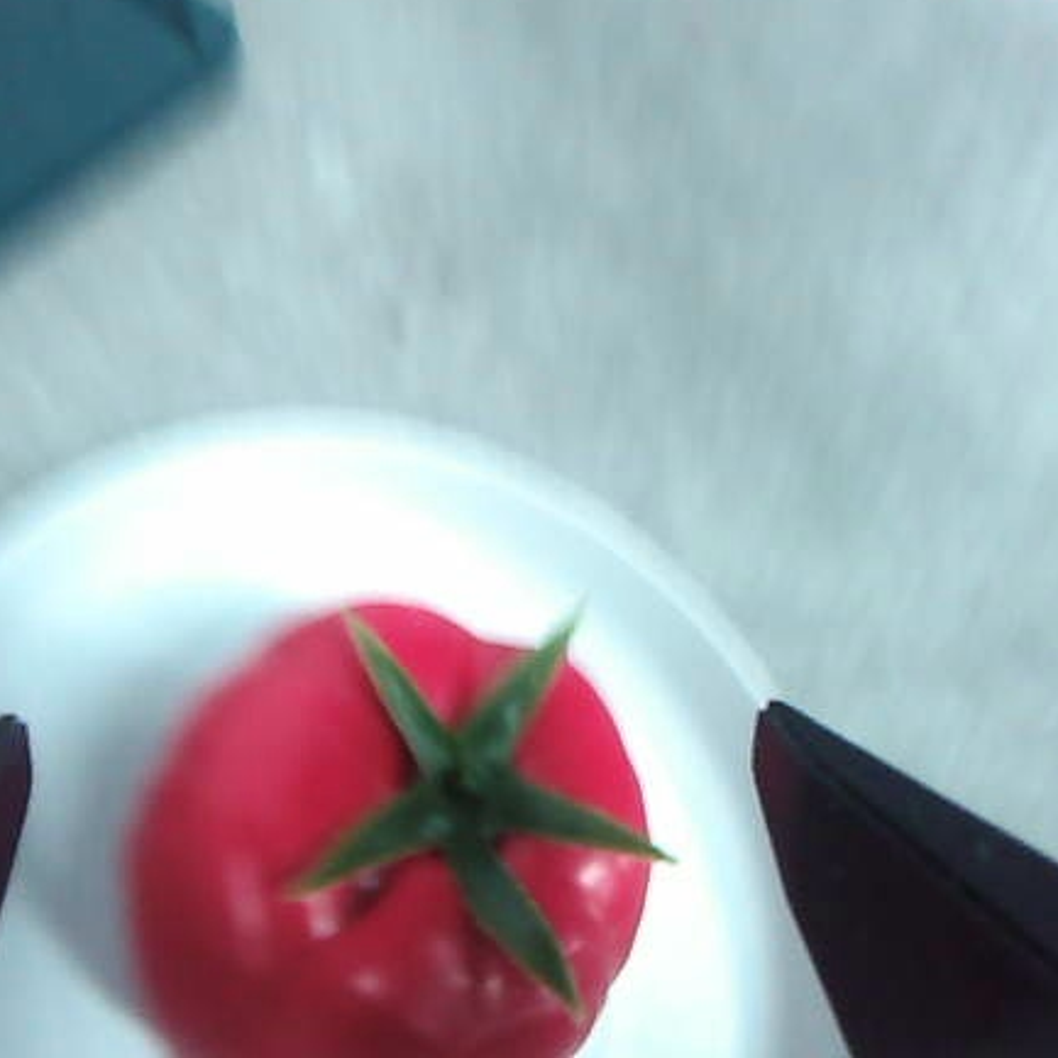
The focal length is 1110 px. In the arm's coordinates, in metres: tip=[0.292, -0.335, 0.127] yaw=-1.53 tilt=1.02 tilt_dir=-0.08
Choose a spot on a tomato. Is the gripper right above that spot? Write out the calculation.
Tomato: pixel (306, 929)
Spot straight below the gripper: (361, 836)
Offset right in the image ≈ -0.006 m
Offset up in the image ≈ -0.010 m
Image right, in the arm's axes = (cos(yaw), sin(yaw)) = (cos(-1.53), sin(-1.53)) = (0.041, -0.999)
Image up, in the arm's axes = (-sin(yaw), cos(yaw)) = (0.999, 0.041)
Move = offset right × image right + offset up × image up = -0.006 × (0.041, -0.999) + (-0.010) × (0.999, 0.041) = (-0.010, 0.006) m
New position = tip + move = (0.292, -0.335) + (-0.010, 0.006) = (0.282, -0.329) m
Distance to move = √((-0.010)² + 0.006²) = 0.012 m
Lined up (within 0.02 m)? 0.012 < 0.02, so yes
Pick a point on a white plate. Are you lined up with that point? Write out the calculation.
White plate: pixel (81, 612)
Spot straight below the gripper: (361, 836)
Offset right in the image ≈ -0.048 m
Offset up in the image ≈ 0.059 m
Image right, in the arm's axes = (cos(yaw), sin(yaw)) = (cos(-1.53), sin(-1.53)) = (0.041, -0.999)
Image up, in the arm's axes = (-sin(yaw), cos(yaw)) = (0.999, 0.041)
Move = offset right × image right + offset up × image up = -0.048 × (0.041, -0.999) + 0.059 × (0.999, 0.041) = (0.057, 0.050) m
New position = tip + move = (0.292, -0.335) + (0.057, 0.050) = (0.349, -0.285) m
Distance to move = √(0.057² + 0.050²) = 0.076 m
Lined up (within 0.02 m)? 0.076 ≥ 0.02, so no
